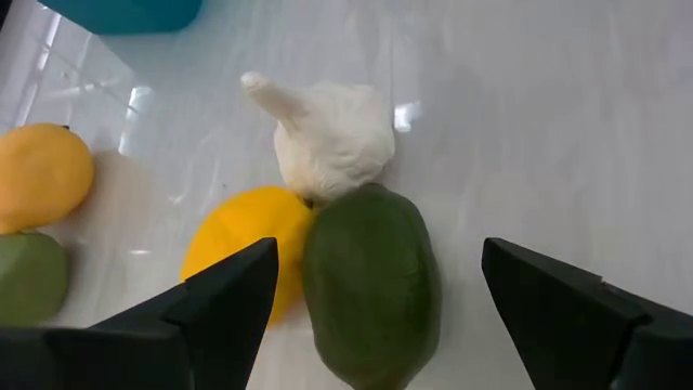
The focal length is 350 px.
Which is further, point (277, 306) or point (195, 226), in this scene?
point (195, 226)

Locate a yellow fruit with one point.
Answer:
(240, 241)

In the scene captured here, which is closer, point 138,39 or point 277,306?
point 277,306

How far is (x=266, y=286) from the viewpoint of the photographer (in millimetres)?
96

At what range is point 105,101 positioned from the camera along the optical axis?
251 mm

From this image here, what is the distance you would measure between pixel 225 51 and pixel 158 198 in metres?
0.10

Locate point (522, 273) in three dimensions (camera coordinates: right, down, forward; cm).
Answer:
(4.2, 1.8, 8.5)

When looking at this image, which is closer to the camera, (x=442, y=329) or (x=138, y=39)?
(x=442, y=329)

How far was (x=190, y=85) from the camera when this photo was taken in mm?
229

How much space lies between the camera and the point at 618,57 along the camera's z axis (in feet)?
0.50

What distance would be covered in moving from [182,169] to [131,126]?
0.202ft

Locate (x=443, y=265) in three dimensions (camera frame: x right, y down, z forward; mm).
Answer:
(40, 29, 148)

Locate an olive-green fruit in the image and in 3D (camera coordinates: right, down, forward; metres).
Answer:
(371,284), at (0.007, 0.027, 0.111)

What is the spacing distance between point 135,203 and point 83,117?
98 millimetres

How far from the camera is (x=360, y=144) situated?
142 mm

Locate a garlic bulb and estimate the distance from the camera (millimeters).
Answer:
(329, 137), 139 millimeters

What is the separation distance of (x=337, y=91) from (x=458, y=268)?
8.9cm

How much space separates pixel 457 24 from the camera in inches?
7.14

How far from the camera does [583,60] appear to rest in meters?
0.16

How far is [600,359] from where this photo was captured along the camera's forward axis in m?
0.06
